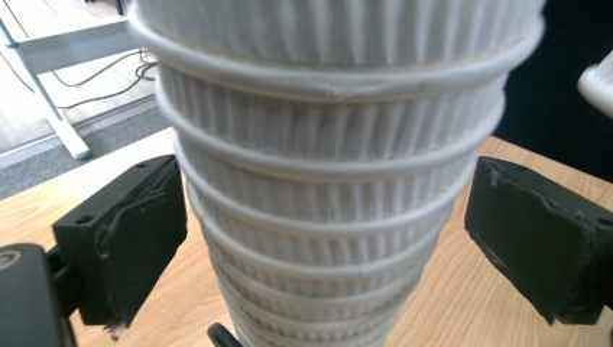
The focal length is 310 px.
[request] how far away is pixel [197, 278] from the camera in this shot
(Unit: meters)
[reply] 0.290 metres
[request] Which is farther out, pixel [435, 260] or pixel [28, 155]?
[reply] pixel [28, 155]
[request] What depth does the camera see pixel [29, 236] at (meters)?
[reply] 0.317 metres
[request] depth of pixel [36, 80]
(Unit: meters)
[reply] 1.379 metres
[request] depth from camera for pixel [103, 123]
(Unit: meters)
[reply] 1.541 metres
